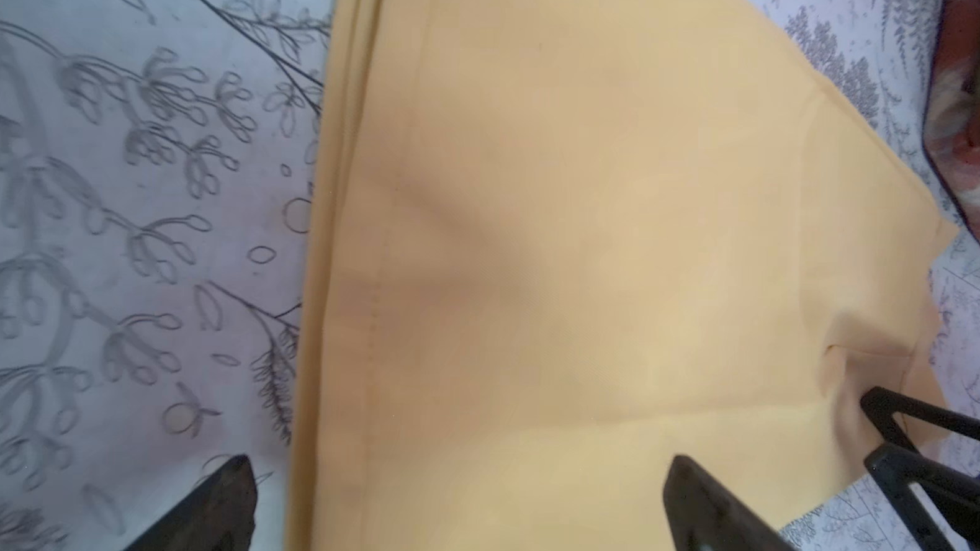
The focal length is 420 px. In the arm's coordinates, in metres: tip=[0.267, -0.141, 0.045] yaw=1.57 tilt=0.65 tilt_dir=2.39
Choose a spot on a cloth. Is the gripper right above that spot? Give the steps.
Cloth: pixel (539, 225)
Going straight down, the gripper lands at: (407, 425)
Error right in the image ≈ 0.044 m
Error up in the image ≈ 0.055 m
Image right, in the arm's axes = (cos(yaw), sin(yaw)) = (cos(1.57), sin(1.57)) = (0.001, 1.000)
Image up, in the arm's axes = (-sin(yaw), cos(yaw)) = (-1.000, 0.001)
Move = error right × image right + error up × image up = 0.044 × (0.001, 1.000) + 0.055 × (-1.000, 0.001) = (-0.055, 0.044) m
New position = tip + move = (0.267, -0.141) + (-0.055, 0.044) = (0.212, -0.097) m
Distance to move = √((-0.055)² + 0.044²) = 0.070 m
Lined up (within 0.02 m)? 0.070 ≥ 0.02, so no
